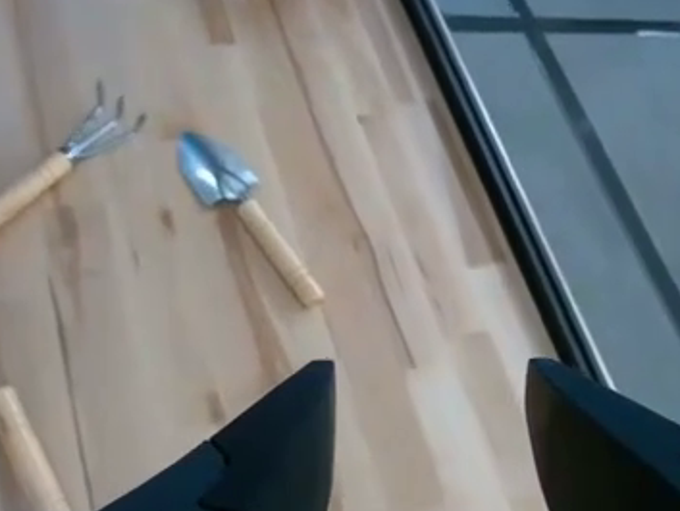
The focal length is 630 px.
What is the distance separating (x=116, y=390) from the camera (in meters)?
0.405

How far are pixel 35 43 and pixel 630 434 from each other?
1.782 ft

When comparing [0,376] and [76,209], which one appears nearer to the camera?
[0,376]

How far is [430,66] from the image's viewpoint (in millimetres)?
622

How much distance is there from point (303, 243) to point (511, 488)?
0.789 ft

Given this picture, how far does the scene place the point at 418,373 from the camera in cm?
46.8

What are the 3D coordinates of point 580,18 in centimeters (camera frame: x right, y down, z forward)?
(87.4, -85.6, 225.5)

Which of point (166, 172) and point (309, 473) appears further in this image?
point (166, 172)

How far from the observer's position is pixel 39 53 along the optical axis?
1.659ft

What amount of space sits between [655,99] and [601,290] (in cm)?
88.8

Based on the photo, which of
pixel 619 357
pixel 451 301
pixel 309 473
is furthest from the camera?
pixel 619 357

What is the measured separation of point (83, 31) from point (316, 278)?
275 mm

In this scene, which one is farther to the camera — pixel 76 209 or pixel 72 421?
pixel 76 209

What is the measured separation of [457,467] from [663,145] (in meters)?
1.994

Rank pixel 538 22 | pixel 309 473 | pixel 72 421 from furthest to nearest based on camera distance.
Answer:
pixel 538 22
pixel 72 421
pixel 309 473

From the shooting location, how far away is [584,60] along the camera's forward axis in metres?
2.155

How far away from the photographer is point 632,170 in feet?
6.487

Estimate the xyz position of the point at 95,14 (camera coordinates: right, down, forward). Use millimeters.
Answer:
(-199, -196, 537)

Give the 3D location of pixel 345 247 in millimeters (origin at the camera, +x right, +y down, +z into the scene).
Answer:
(6, -6, 501)

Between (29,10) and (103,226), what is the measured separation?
0.201 m

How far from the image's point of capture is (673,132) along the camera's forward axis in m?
2.126

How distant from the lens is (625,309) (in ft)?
5.620

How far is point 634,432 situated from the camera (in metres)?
0.075
